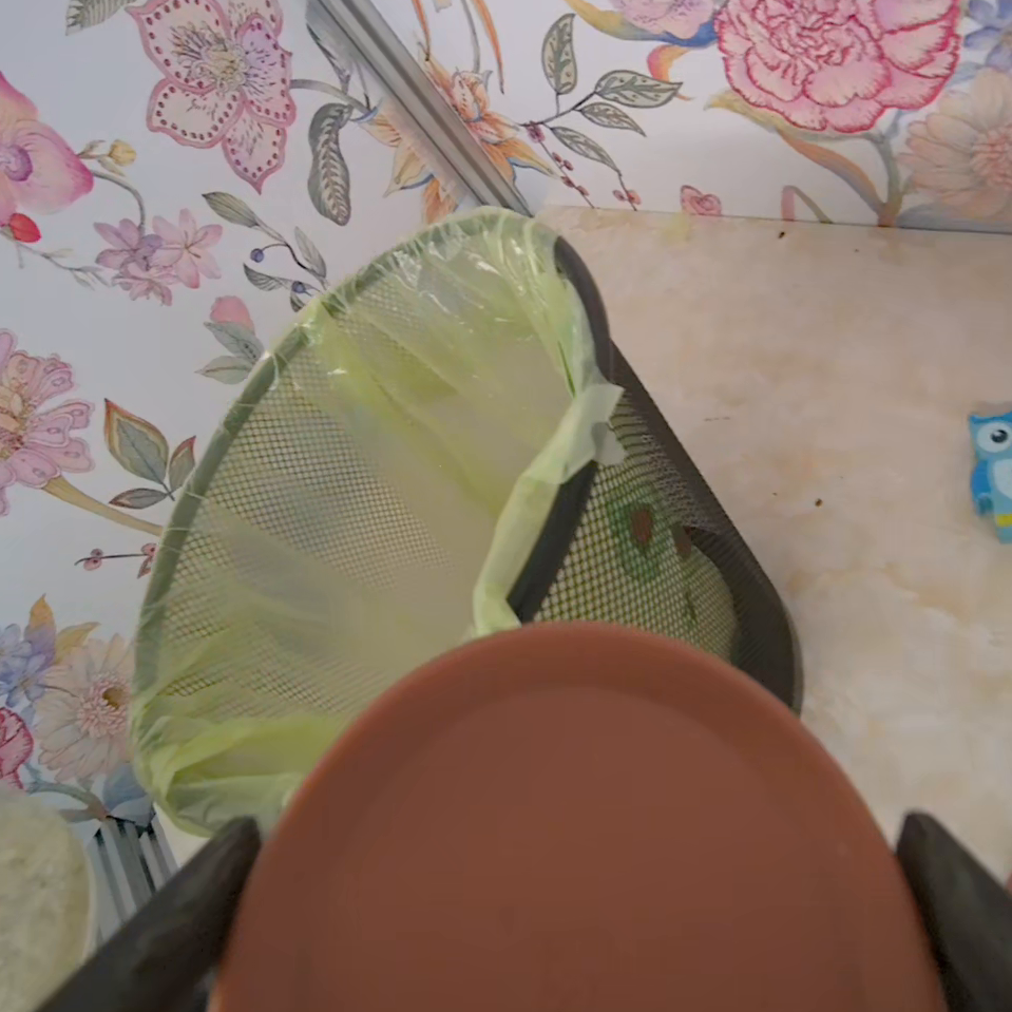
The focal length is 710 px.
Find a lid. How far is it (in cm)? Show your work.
Pixel: (580, 908)
Edge pixels: (253, 875), (900, 875)
Size in pixels = 900 - 253 = 647 px
Real size: about 7.4 cm
Depth = focal length * real size / size in pixels = 710 * 7.4 / 647 = 8.1 cm
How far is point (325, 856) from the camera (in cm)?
8.1
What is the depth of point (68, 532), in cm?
63.4
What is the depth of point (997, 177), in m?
0.43
